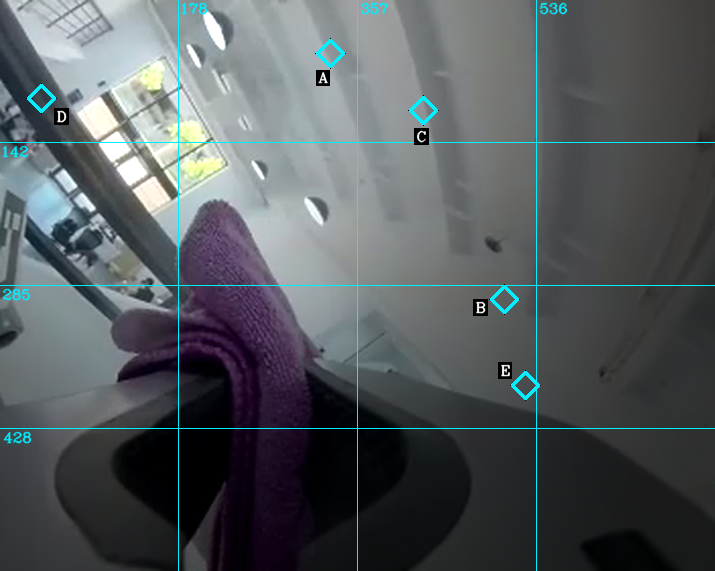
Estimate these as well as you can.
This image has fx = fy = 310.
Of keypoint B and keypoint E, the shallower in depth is keypoint E.
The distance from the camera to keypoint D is 0.29m.
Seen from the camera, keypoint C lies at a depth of 3.39m.
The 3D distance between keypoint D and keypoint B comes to 5.12m.
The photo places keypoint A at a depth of 3.63m.
